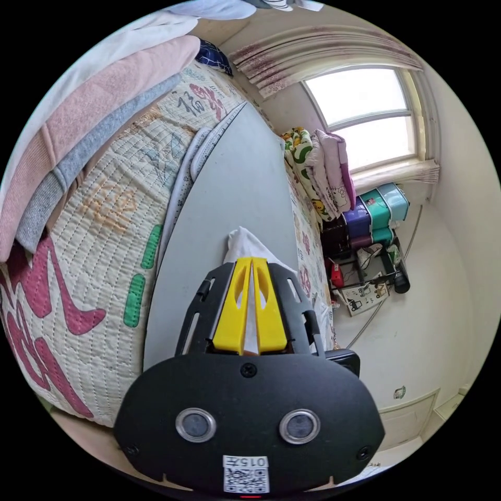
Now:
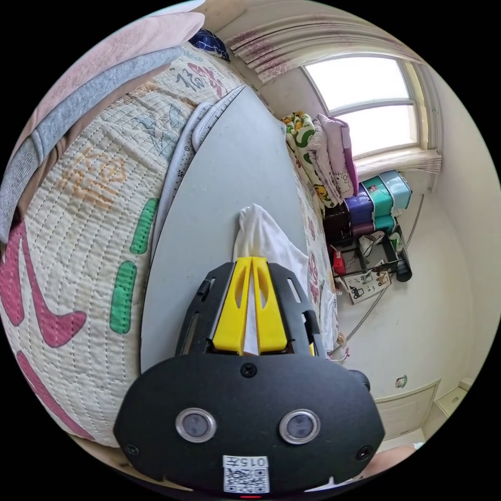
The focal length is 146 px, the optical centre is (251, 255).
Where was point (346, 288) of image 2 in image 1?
[344, 301]
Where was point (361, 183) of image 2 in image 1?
[359, 196]
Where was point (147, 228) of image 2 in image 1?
[154, 249]
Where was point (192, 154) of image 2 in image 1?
[190, 184]
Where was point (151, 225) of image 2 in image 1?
[156, 247]
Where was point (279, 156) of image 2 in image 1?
[275, 175]
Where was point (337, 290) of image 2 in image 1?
[335, 302]
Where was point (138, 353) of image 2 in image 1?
[143, 343]
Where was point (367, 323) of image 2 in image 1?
[364, 335]
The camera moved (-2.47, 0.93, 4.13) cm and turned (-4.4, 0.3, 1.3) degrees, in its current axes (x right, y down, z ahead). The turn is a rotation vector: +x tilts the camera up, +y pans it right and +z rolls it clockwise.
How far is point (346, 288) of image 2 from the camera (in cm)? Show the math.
Match in image 1: (344, 301)
Lens distortion: too large to triangulate
Depth by eye ≈ 184.7 cm
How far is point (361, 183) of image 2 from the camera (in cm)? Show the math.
Match in image 1: (359, 196)
Lens distortion: too large to triangulate
Depth by eye ≈ 155.8 cm
